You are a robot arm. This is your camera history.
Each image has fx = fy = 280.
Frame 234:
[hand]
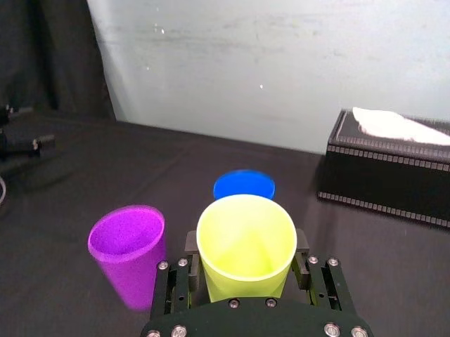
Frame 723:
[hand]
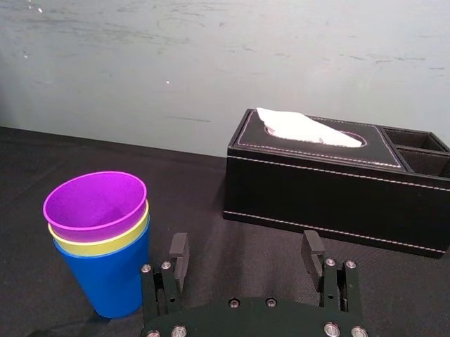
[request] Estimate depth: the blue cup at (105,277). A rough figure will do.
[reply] Approx. 182mm.
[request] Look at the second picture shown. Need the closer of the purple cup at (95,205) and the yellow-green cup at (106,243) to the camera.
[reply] The yellow-green cup.
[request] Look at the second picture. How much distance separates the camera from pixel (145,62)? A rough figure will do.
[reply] Approx. 665mm.
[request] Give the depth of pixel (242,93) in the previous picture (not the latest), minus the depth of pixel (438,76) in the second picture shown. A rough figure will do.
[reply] 258mm.
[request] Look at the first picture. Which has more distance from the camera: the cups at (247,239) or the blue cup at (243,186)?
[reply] The blue cup.
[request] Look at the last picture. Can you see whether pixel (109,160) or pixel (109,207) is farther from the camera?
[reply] Pixel (109,160).
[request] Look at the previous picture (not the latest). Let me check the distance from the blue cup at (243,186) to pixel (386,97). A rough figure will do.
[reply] Approx. 518mm.
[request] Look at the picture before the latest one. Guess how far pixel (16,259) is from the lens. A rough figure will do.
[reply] Approx. 320mm.
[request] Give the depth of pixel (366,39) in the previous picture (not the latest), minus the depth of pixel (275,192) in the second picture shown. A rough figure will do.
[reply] 313mm.
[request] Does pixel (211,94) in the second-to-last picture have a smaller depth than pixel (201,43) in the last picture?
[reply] No.
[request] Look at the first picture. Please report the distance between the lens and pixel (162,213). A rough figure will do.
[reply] Approx. 384mm.
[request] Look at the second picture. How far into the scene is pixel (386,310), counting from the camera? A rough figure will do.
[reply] Approx. 237mm.
